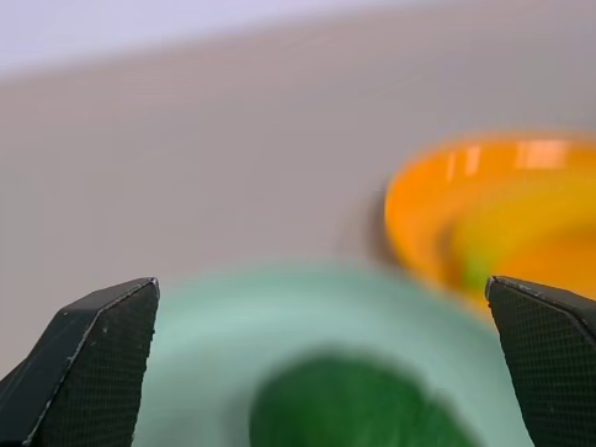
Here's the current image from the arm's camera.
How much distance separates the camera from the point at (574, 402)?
2.9 in
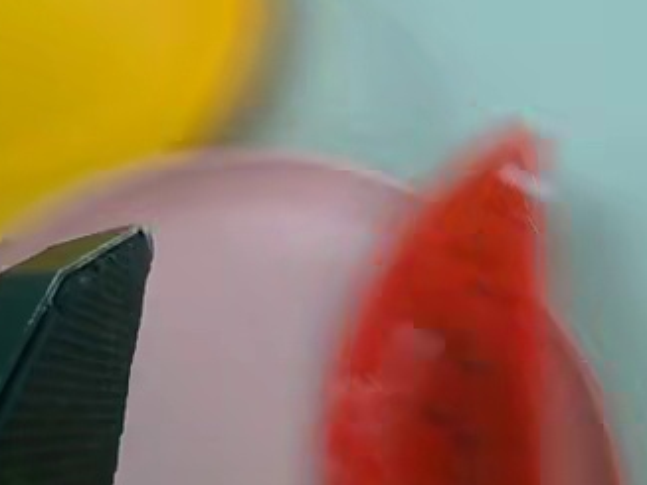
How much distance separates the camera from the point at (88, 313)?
3.2 in
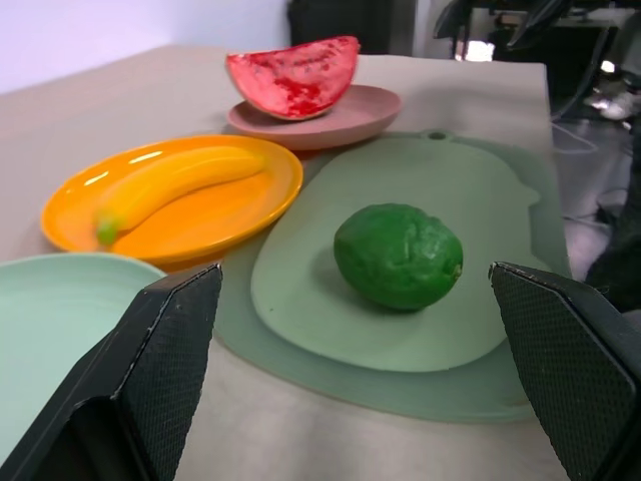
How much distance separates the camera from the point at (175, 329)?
2.9 in
